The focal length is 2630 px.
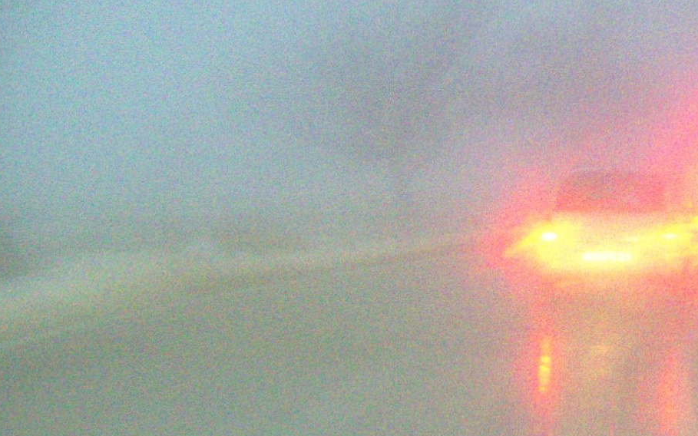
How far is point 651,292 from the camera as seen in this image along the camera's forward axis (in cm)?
2655

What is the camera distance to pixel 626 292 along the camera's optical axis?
2653cm

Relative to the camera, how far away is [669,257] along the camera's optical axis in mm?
26443

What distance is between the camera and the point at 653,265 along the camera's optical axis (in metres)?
26.5

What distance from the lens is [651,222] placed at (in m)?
26.6

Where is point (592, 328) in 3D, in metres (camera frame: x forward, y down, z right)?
(26.68, 1.11, 2.47)

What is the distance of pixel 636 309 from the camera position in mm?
26482

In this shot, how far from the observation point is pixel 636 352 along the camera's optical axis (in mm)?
26518

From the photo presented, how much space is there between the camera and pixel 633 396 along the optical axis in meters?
26.5

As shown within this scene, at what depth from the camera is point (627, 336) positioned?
87.2 ft
